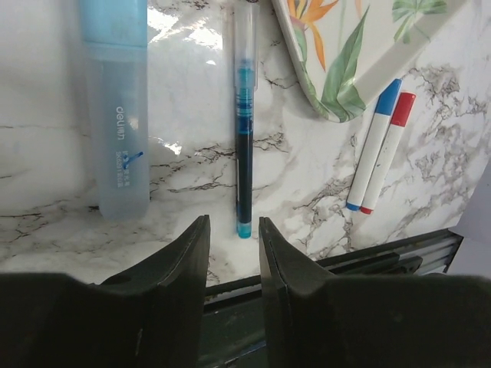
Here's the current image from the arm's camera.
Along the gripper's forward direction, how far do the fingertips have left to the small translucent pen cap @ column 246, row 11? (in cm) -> 8.6
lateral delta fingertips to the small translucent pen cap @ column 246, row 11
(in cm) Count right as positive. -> +0.6
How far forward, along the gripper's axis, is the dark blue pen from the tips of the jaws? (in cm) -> 5.4
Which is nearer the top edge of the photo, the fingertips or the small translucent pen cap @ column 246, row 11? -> the small translucent pen cap @ column 246, row 11
